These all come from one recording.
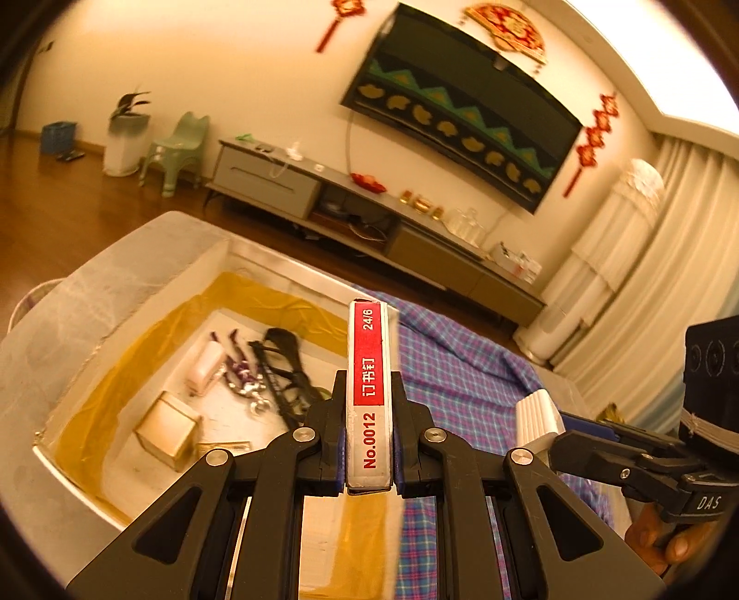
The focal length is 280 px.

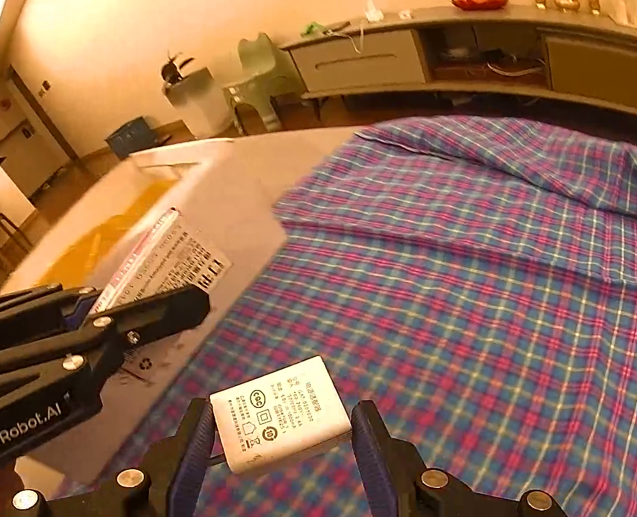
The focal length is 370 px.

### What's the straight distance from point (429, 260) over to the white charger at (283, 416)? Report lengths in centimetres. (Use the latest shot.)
Approx. 20.7 cm.

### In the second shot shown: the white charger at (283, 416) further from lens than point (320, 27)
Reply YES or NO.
NO.

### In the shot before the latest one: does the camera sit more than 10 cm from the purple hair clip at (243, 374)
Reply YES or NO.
YES.

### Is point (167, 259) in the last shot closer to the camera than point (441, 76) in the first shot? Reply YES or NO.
YES.

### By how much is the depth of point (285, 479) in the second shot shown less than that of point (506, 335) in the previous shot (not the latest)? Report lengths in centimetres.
174.3 cm.

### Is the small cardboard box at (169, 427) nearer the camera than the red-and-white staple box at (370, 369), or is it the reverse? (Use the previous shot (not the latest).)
The red-and-white staple box.

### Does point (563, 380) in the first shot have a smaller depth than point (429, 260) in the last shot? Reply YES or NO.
NO.

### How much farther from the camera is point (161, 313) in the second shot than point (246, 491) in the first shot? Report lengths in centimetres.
6.9 cm.

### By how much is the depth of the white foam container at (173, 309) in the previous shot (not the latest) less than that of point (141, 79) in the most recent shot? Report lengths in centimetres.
235.3 cm.

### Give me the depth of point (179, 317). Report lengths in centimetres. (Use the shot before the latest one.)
Approx. 23.9 cm.

